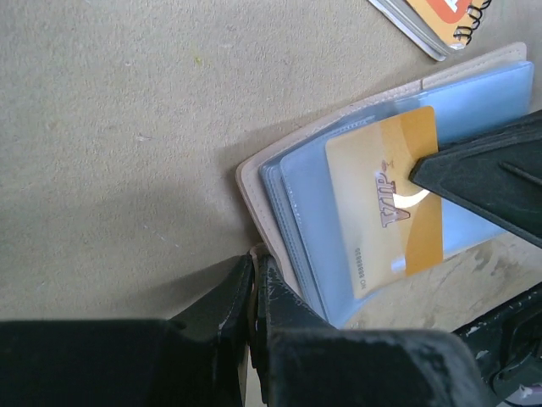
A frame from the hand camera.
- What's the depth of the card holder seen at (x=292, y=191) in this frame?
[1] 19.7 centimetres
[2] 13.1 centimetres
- 2
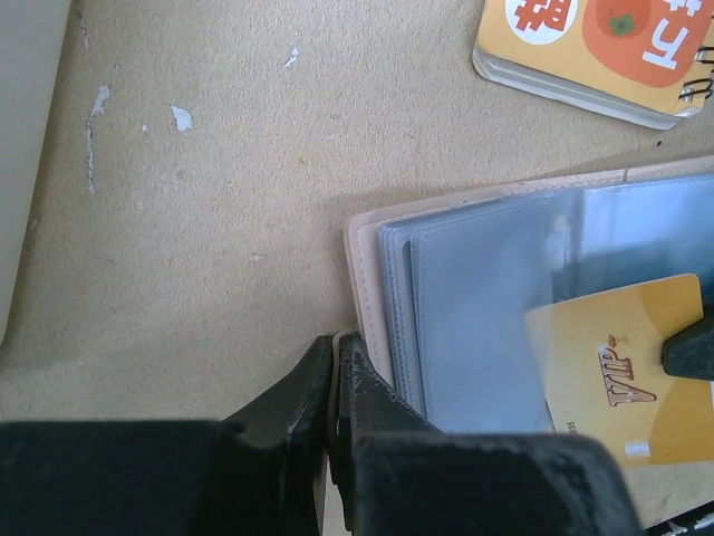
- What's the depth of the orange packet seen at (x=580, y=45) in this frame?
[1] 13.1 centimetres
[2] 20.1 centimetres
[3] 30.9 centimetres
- 1
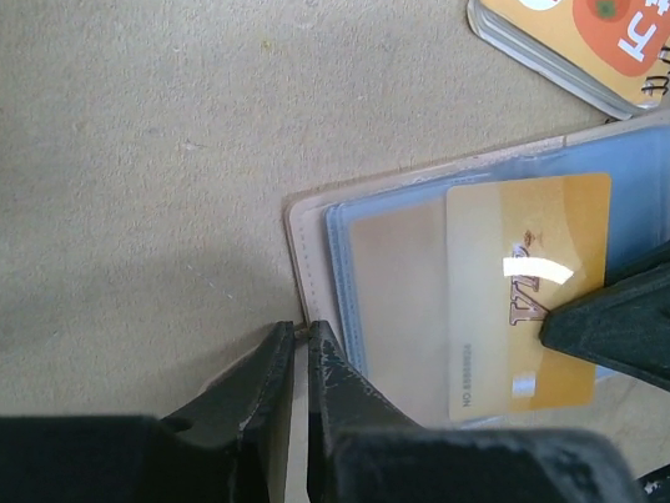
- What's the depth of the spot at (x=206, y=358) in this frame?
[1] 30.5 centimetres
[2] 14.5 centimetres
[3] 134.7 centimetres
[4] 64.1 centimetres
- 2
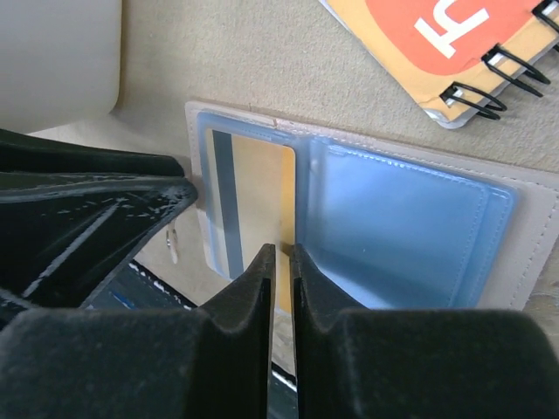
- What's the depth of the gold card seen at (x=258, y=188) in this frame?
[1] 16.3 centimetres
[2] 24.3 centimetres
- 1
